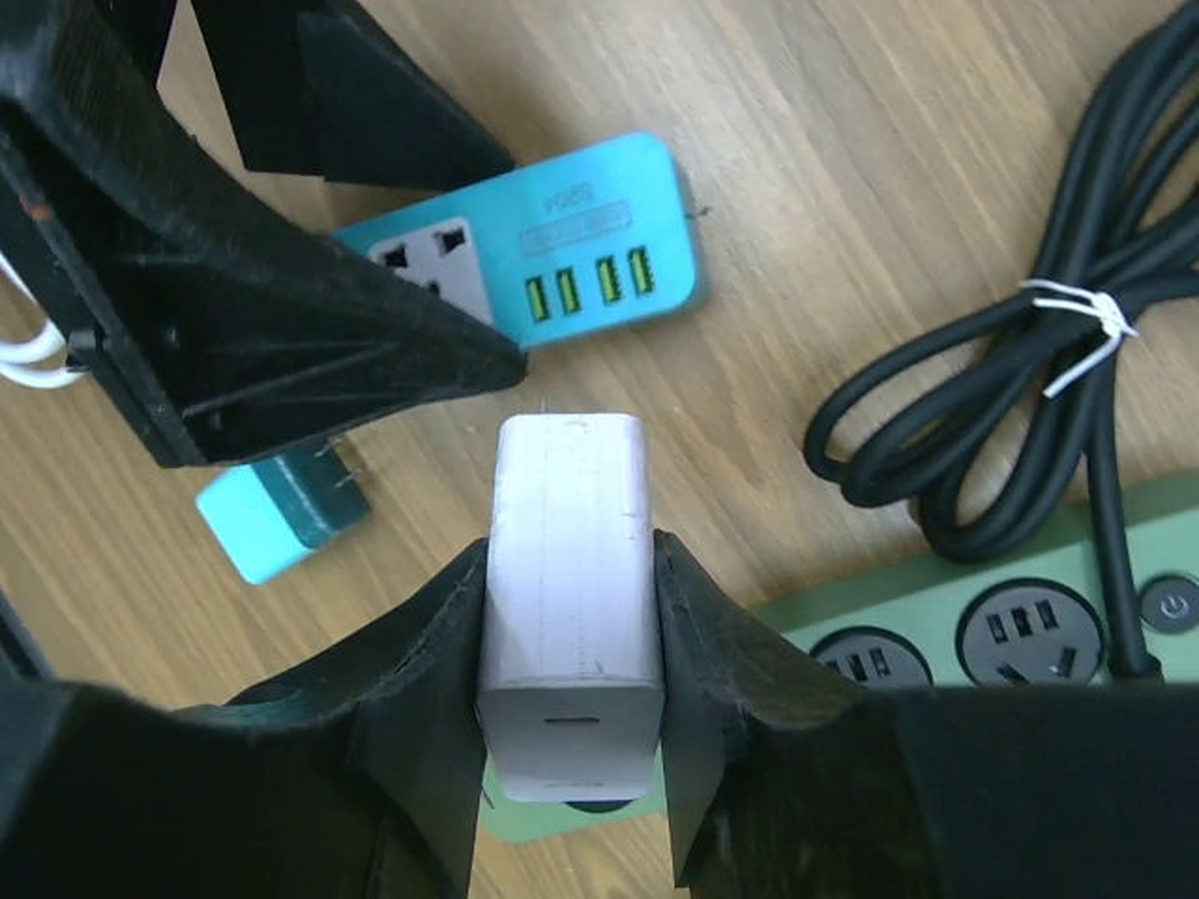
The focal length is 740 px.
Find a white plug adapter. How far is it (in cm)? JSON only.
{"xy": [572, 692], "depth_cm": 11.0}
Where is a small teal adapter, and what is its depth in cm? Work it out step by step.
Position in the image: (564, 248)
Edge pixels: (500, 177), (553, 341)
Apparent size = √((553 - 500)² + (341 - 177)²) = 172 px
Physical size ≈ 4.8 cm
Distance = focal length × physical size / apparent size = 740 × 4.8 / 172 = 20.7 cm
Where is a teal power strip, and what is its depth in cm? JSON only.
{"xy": [918, 598], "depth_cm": 20.3}
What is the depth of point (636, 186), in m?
0.199
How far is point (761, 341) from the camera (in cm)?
22.8
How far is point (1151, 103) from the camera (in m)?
0.175
